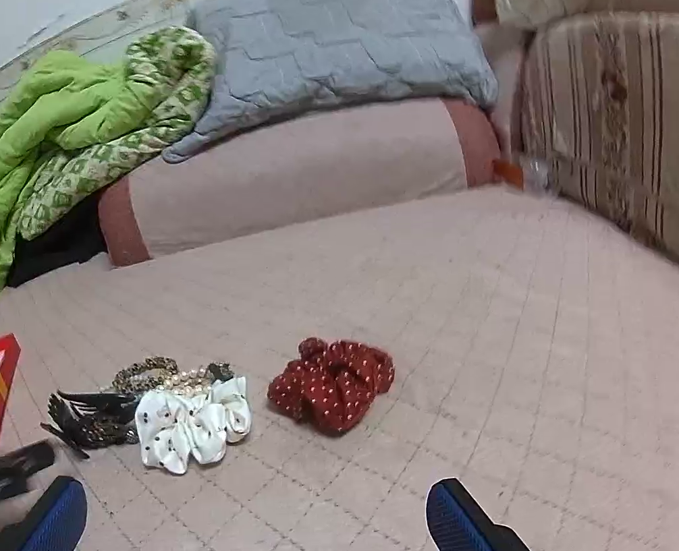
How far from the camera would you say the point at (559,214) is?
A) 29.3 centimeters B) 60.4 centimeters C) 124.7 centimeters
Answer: B)
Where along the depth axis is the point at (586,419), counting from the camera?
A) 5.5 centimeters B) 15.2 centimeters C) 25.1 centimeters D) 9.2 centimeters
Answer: C)
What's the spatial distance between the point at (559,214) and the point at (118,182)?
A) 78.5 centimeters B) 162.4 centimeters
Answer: A)
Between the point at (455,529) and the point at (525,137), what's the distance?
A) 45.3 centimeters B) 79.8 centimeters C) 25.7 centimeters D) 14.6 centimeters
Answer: B)
